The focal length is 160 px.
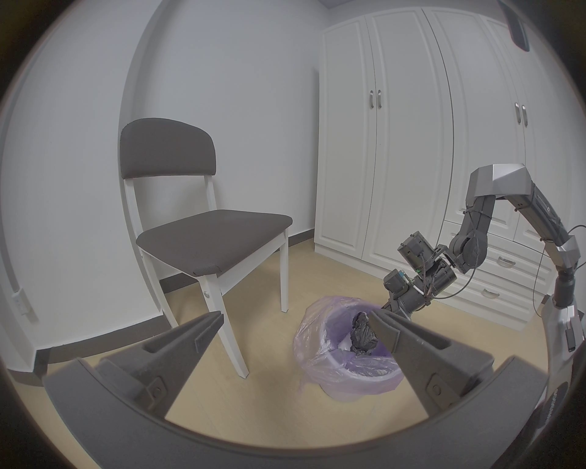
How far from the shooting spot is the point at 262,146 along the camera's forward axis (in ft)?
3.00

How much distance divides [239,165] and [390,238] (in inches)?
37.79

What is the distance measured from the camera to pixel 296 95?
94.6 centimetres

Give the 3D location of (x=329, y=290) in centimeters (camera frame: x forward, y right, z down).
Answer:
(82.2, 20.2, 29.4)

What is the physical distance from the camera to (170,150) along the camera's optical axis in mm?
409

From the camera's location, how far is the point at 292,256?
3.892 ft

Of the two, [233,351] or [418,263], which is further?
[233,351]

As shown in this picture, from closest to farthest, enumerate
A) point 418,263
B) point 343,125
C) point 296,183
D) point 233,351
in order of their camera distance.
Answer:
point 418,263 → point 233,351 → point 343,125 → point 296,183

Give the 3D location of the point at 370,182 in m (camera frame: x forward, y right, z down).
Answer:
(0.809, 0.438, -0.299)

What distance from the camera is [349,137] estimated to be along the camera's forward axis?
814 mm

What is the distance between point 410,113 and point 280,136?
0.80 m

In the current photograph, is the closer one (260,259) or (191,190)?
(260,259)

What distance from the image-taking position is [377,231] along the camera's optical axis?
84.9cm

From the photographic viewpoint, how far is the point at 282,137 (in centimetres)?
99.0

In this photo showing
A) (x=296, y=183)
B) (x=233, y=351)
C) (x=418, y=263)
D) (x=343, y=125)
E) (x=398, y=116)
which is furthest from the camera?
(x=296, y=183)

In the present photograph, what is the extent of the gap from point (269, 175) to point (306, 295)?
785mm

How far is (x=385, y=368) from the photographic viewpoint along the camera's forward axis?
0.23 meters

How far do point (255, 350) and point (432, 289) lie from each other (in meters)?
0.57

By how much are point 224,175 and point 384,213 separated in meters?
0.91

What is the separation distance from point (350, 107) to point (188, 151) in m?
0.89

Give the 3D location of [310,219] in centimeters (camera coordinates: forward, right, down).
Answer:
(144.5, 16.8, -14.9)

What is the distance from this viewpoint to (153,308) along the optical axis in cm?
45.1
